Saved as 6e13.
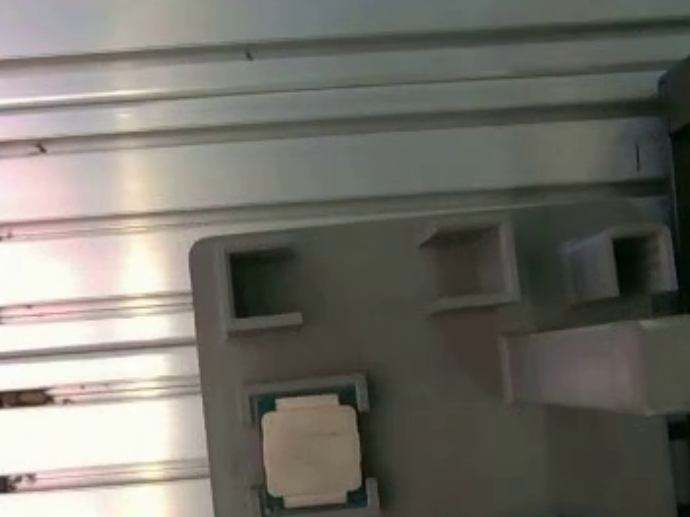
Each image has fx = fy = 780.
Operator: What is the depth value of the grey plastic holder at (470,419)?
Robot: Approximately 0.366 m
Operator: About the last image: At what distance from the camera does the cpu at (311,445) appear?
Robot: Approximately 0.341 m
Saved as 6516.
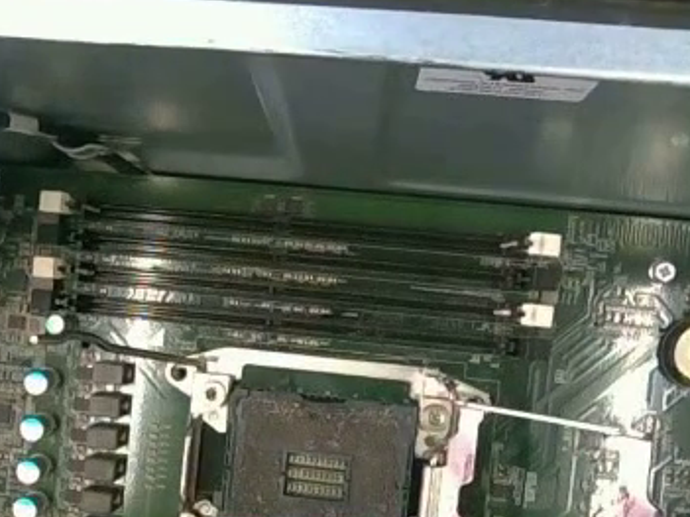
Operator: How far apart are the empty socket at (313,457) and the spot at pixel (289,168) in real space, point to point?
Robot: Approximately 0.090 m
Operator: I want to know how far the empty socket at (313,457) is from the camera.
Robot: Approximately 0.243 m
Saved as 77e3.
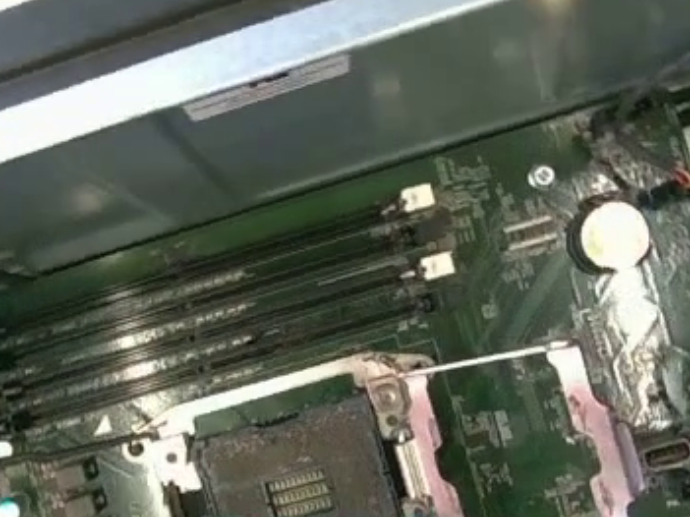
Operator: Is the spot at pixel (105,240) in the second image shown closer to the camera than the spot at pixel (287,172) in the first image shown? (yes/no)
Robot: Yes
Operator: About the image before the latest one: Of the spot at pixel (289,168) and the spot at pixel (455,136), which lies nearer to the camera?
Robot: The spot at pixel (455,136)
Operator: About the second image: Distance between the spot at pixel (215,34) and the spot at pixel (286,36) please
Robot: Approximately 0.009 m
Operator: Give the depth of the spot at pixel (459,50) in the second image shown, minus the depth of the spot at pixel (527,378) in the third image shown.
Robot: -0.144 m
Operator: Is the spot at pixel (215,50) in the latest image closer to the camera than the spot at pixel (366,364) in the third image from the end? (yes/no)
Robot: Yes
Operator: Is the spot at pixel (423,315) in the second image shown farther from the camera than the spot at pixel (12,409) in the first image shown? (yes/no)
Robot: No
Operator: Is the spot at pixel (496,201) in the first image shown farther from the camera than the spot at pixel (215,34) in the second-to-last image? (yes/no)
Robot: Yes
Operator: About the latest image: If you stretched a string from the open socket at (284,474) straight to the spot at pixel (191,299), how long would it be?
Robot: Approximately 0.063 m
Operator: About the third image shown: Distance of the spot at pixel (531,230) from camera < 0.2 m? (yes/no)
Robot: No
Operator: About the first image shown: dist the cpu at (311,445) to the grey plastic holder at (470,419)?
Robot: Approximately 0.078 m
